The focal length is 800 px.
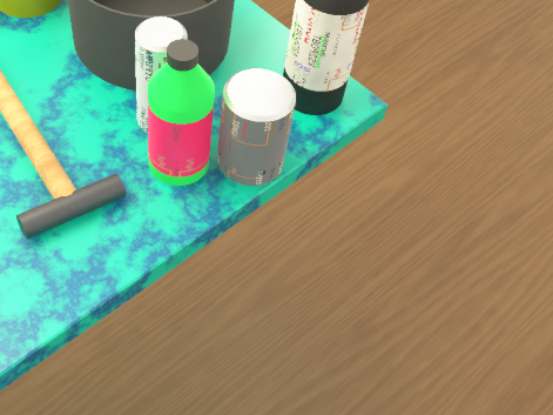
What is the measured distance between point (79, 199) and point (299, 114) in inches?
11.23

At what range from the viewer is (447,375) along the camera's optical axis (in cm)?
177.7

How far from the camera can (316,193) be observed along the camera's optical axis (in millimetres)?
2034

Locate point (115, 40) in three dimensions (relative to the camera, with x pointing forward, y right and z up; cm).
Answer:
(87.1, -17.8, 18.4)

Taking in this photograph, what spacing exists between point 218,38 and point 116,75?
0.415 ft

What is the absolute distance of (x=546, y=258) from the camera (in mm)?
2001

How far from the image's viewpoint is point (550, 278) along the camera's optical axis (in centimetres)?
196.6

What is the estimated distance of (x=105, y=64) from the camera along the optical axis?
90.9cm

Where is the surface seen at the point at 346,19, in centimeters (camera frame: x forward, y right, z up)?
(82.8, 7.3, 19.4)

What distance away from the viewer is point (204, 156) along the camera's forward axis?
0.841 metres

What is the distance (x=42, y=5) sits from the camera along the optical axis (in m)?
0.978

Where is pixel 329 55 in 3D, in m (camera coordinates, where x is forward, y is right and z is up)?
(0.866, 0.057, 0.164)

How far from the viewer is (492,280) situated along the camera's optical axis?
1941mm

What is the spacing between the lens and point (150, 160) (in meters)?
0.848
